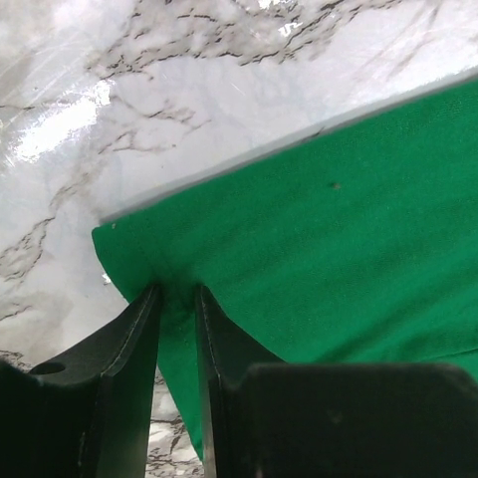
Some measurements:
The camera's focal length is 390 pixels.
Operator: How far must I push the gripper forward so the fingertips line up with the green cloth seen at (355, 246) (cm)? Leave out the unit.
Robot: 0.8
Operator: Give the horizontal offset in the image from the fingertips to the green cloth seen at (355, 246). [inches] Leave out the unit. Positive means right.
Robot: 2.5
